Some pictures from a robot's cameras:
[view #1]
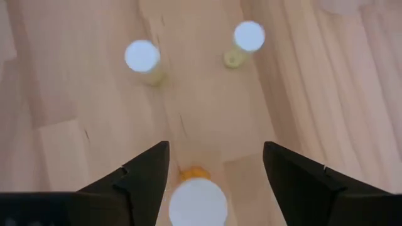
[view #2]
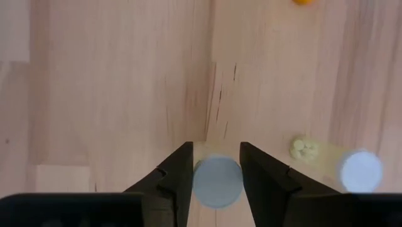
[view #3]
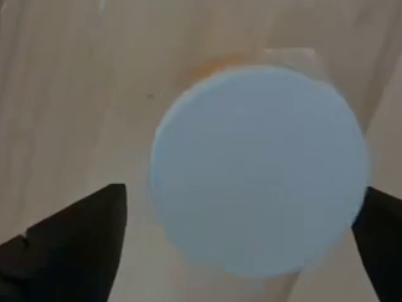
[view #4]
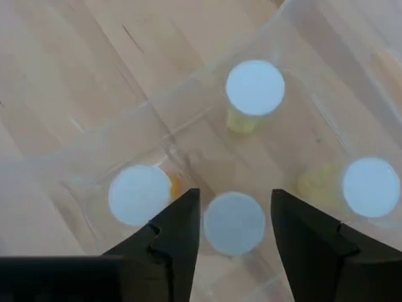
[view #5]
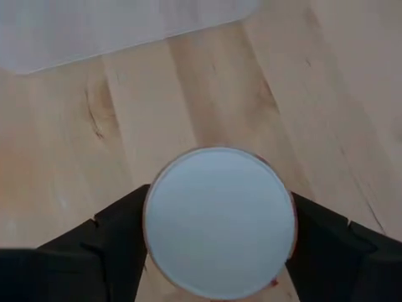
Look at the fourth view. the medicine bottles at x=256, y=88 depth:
0.116 m.
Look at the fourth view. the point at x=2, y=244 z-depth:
0.182 m.
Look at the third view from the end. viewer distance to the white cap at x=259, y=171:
0.089 m.
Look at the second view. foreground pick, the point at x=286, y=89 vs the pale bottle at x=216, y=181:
The pale bottle at x=216, y=181.
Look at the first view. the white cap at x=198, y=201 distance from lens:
0.149 m.
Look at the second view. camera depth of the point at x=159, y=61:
0.159 m.
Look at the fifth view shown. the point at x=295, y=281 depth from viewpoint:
0.089 m.
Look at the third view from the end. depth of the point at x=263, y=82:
0.083 m.
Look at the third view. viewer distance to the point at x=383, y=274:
0.091 m.
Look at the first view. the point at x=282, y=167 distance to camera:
0.087 m.
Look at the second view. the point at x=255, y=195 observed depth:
0.085 m.
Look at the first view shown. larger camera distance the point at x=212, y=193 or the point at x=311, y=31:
The point at x=311, y=31.
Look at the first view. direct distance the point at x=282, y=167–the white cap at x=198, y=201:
0.083 m.
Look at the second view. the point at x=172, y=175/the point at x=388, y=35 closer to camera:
The point at x=172, y=175.
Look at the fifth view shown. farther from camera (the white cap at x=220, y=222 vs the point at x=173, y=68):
The point at x=173, y=68.
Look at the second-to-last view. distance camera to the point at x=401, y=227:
0.169 m.
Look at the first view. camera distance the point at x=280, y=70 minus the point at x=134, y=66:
0.075 m.
